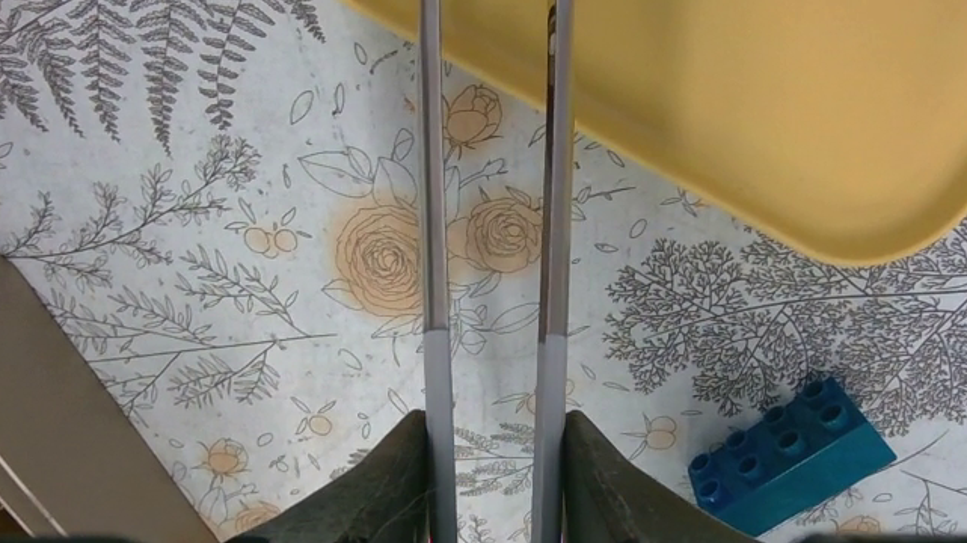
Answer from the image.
If you faced the camera, which of your ears, right or left, would be farther from the yellow tray @ (833,97)?

Right

The blue brick @ (788,462) never gets reached by a sideways scan starting at the image centre if the scan goes which way, right or left?

Left

